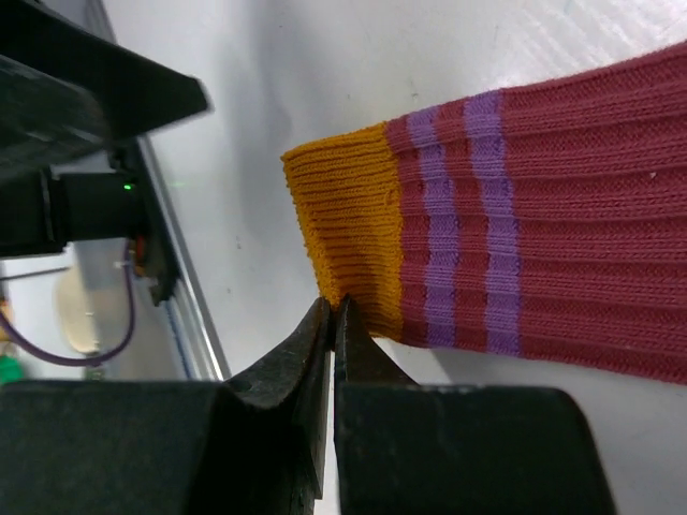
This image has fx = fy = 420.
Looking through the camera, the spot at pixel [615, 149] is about 9.4cm away.
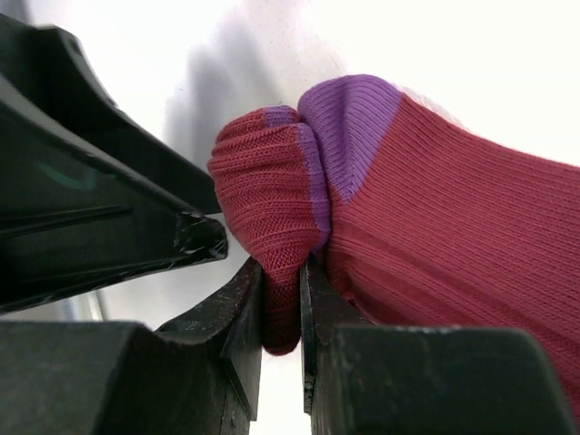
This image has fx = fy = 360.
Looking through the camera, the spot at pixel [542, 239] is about 10.0cm away.
